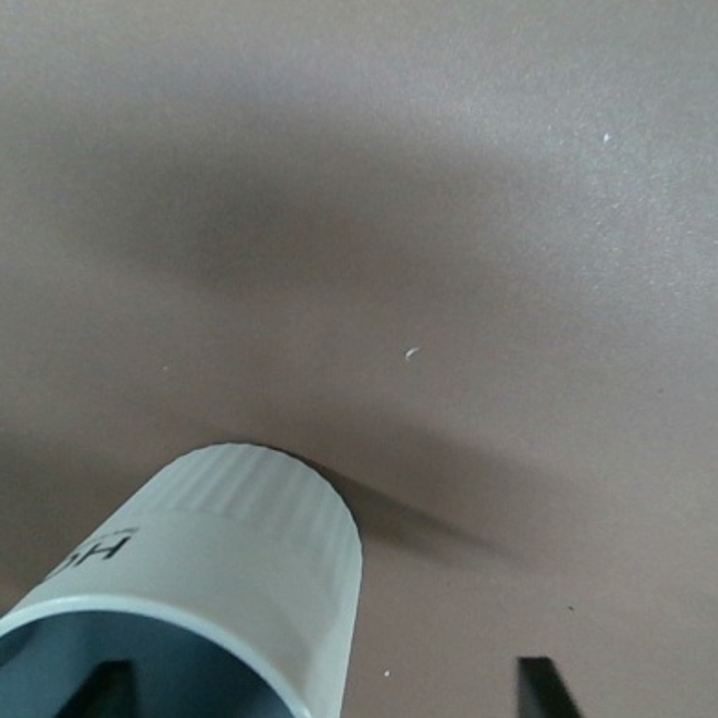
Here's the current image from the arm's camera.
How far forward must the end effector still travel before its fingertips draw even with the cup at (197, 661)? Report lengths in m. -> 0.044 meters
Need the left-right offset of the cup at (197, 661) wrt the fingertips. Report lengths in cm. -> 4.1 centimeters left
